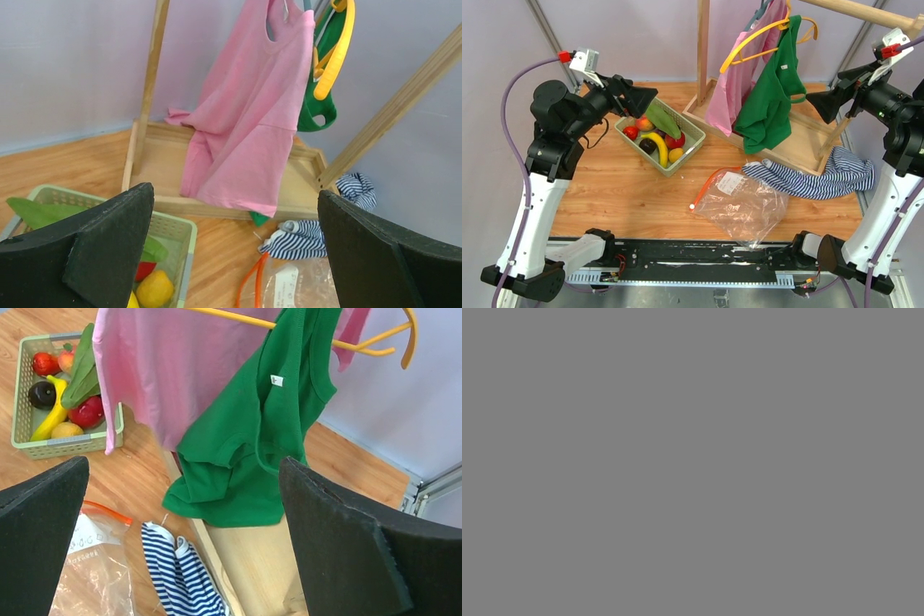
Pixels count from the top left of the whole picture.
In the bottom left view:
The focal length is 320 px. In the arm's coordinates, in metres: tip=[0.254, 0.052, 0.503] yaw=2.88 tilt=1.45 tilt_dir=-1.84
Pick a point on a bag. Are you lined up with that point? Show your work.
Bag: at (99, 579)
Where the gripper would land, going straight down: (164, 589)
Offset right in the image ≈ -0.099 m
Offset up in the image ≈ 0.007 m
Image right, in the arm's axes = (cos(yaw), sin(yaw)) = (cos(2.88), sin(2.88)) = (-0.966, 0.259)
Image up, in the arm's axes = (-sin(yaw), cos(yaw)) = (-0.259, -0.966)
Move = offset right · image right + offset up · image up = -0.099 · (-0.966, 0.259) + 0.007 · (-0.259, -0.966) = (0.094, -0.032) m
Target = tip + move = (0.254, 0.052) + (0.094, -0.032) = (0.348, 0.020) m
Distance to move = √(0.094² + (-0.032)²) = 0.099 m
Lined up (within 0.02 m)? 0.099 ≥ 0.02, so no
